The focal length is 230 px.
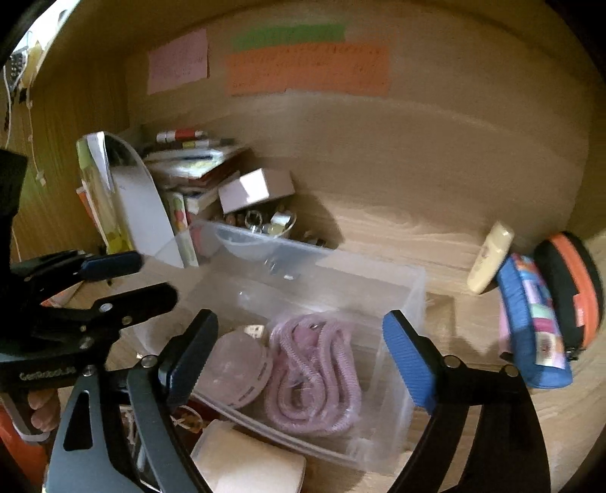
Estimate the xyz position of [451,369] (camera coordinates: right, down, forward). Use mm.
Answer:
(56, 43, 64)

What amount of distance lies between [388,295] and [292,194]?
189mm

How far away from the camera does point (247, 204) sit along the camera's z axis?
10.51 inches

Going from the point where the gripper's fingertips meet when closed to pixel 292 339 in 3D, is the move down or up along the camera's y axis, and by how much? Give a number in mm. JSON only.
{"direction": "down", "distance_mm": 38}

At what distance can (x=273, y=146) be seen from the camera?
288mm

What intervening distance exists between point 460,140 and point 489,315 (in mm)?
220

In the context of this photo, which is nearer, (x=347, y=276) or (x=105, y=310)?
(x=105, y=310)

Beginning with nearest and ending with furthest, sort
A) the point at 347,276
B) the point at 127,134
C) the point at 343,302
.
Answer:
1. the point at 347,276
2. the point at 343,302
3. the point at 127,134

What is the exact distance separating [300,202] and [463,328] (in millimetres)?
272

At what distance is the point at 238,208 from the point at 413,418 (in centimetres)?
29.1

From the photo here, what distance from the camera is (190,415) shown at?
0.479ft

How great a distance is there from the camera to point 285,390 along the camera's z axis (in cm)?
15.8

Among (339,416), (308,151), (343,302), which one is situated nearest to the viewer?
(339,416)

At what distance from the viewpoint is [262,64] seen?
219 millimetres

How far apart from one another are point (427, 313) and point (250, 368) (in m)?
0.20

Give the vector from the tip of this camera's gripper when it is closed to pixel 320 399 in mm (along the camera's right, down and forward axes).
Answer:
(14, 71, 18)

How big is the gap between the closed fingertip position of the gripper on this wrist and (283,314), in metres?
0.12

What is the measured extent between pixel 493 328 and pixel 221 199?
38.2 cm

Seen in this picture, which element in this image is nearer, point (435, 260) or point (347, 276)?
point (347, 276)

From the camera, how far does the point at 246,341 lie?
168 millimetres

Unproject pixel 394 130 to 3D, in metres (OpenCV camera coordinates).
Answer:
(0.109, -0.139, 0.224)

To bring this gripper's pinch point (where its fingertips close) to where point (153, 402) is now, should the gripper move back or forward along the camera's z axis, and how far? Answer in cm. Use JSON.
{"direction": "back", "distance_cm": 8.0}

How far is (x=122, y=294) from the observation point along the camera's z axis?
98 mm

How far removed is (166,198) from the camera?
0.843 ft

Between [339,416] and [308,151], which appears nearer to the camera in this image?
[339,416]

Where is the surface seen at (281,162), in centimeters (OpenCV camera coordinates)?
(-2.4, -12.1, 29.8)

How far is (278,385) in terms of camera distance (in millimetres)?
161
